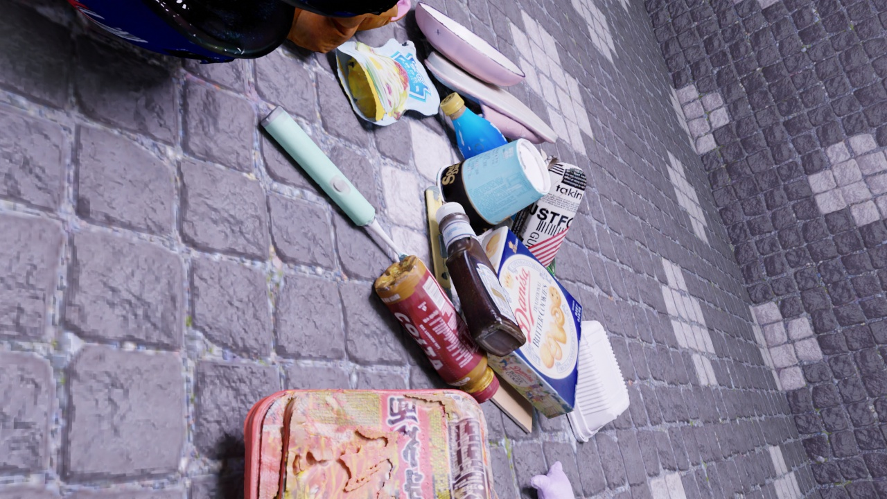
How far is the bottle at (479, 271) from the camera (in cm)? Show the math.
Endpoints: (437, 211), (510, 353)
Real size ≈ 18.0 cm
Size in pixels = √((510 - 437)² + (353 - 211)²) = 160 px
Focal length ≈ 640 px
Depth = focal length × real size / size in pixels = 640 × 18.0 / 160 = 72.0 cm
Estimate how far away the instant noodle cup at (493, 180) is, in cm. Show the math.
Endpoints: (444, 201), (538, 150)
Real size ≈ 14.1 cm
Size in pixels = √((538 - 444)² + (201 - 150)²) = 107 px
Depth = focal length × real size / size in pixels = 640 × 14.1 / 107 = 84.3 cm
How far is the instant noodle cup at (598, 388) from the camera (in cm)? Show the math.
Endpoints: (599, 322), (582, 442)
Real size ≈ 18.0 cm
Size in pixels = √((599 - 582)² + (442 - 322)²) = 121 px
Depth = focal length × real size / size in pixels = 640 × 18.0 / 121 = 95.2 cm
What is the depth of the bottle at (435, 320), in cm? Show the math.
Endpoints: (391, 264), (490, 398)
Real size ≈ 17.7 cm
Size in pixels = √((490 - 391)² + (398 - 264)²) = 167 px
Depth = focal length × real size / size in pixels = 640 × 17.7 / 167 = 67.8 cm
